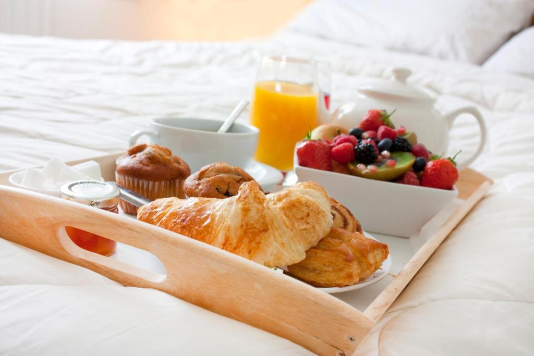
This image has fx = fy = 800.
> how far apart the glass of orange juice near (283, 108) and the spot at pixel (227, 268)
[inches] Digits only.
15.3
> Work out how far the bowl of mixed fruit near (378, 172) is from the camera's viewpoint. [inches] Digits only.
26.7
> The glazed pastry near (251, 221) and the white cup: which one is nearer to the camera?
glazed pastry
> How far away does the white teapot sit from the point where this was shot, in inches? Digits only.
31.9
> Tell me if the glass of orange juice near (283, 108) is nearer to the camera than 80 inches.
Yes
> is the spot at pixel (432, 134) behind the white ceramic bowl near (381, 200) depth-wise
Yes
